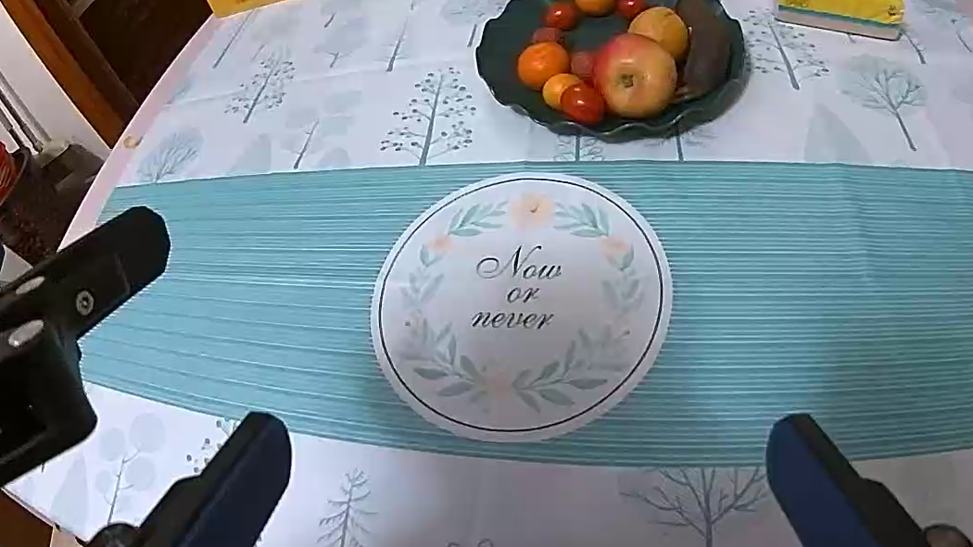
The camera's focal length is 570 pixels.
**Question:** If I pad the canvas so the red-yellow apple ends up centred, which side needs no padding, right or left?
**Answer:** left

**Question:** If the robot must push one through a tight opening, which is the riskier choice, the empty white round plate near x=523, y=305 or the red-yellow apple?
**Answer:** the empty white round plate

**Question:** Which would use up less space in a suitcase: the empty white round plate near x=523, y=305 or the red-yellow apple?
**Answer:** the red-yellow apple

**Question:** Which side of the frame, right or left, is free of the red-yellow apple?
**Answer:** left

